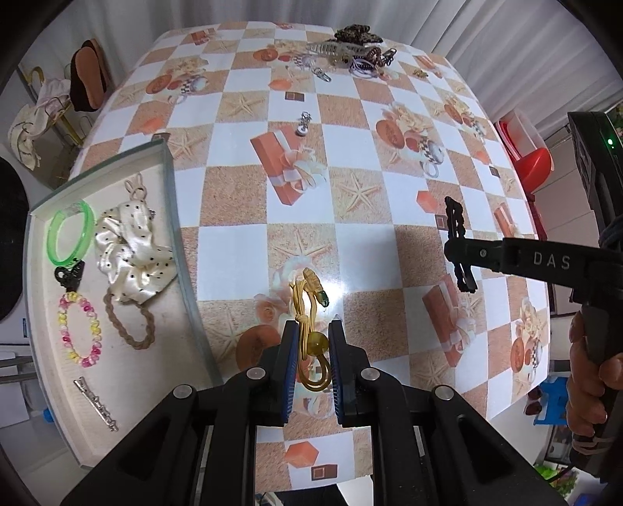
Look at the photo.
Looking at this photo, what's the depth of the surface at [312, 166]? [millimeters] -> 237 millimeters
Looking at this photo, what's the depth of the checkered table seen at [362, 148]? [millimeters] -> 257 millimeters
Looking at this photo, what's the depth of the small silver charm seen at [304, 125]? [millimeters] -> 246 millimeters
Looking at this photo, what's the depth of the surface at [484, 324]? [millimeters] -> 240 millimeters
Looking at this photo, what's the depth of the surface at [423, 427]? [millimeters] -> 62 millimeters
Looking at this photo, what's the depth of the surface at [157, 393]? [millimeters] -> 155 millimeters
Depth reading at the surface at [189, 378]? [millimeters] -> 167 millimeters
